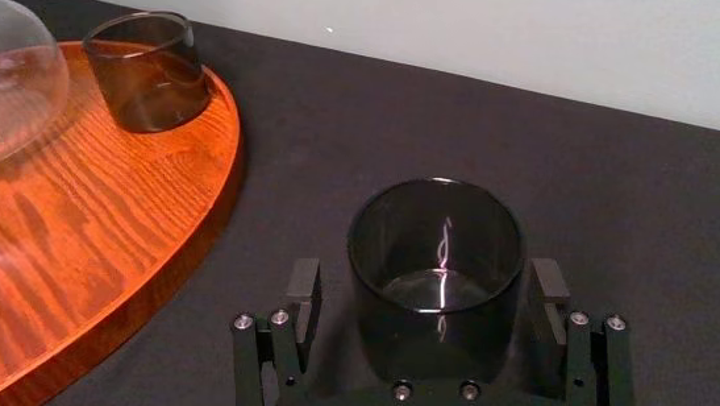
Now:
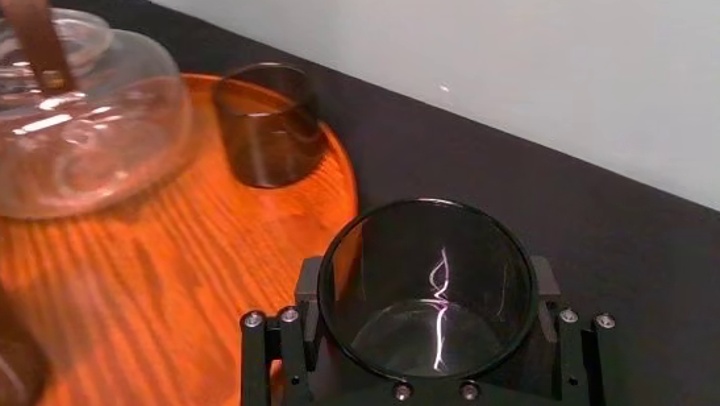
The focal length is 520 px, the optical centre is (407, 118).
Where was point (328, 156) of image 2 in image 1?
[214, 98]
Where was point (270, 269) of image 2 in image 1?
[158, 198]
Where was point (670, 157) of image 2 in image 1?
[532, 59]
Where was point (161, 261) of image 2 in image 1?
[45, 207]
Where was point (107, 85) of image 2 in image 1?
out of view
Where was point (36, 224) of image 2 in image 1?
out of view
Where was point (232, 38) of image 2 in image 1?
[116, 11]
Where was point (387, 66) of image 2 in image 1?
[273, 16]
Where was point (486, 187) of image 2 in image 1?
[368, 107]
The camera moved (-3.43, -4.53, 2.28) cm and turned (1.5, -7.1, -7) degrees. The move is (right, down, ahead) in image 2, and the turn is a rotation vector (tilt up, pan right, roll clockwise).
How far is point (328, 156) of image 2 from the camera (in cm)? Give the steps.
Match in image 1: (214, 98)
Lens distortion: small
Corrected for the turn = (214, 98) rotated by (-1.5, 7.1, 7) degrees = (287, 93)
Parallax in y = 93 - 156 = -63 px
Pixels from centre = 93 - 118 = -25 px
Depth = (focal length × move down - pixels from centre × move ahead) / parallax = (520 × (-4.53) - (-25) × 2.28) / (-63) = (-2355.6 - (-57)) / (-63) = -2298.6 / (-63) = 36.5 cm
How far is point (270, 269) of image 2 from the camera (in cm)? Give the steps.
Match in image 1: (158, 198)
Lens distortion: small
Corrected for the turn = (158, 198) rotated by (-1.5, 7.1, 7) degrees = (224, 182)
Parallax in y = 182 - 269 = -87 px
Pixels from centre = 182 - 118 = 64 px
Depth = (focal length × move down - pixels from centre × move ahead) / parallax = (520 × (-4.53) - 64 × 2.28) / (-87) = (-2355.6 - 145.92) / (-87) = -2501.52 / (-87) = 28.8 cm
